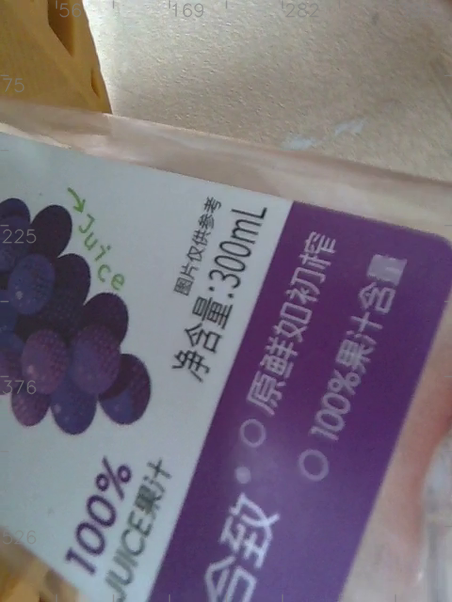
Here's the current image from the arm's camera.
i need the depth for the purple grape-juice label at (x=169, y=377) 2.2 in
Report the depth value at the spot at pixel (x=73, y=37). 2.8 in
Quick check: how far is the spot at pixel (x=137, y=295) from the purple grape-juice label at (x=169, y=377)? 0.6 in
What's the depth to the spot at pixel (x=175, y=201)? 2.4 in
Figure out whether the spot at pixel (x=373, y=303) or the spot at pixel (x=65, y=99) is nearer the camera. the spot at pixel (x=373, y=303)
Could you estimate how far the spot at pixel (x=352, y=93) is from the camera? 3.1 in
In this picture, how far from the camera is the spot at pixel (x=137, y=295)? 2.4 in
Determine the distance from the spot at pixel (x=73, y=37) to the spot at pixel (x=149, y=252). 1.9 in
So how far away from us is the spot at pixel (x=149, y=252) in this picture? 2.4 in
